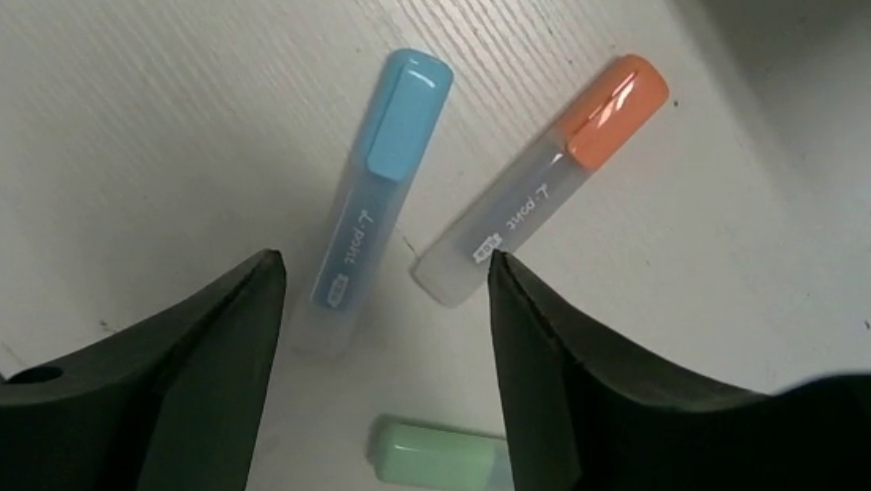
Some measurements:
[INFO] fingertip plane to the blue marker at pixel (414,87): 8 cm
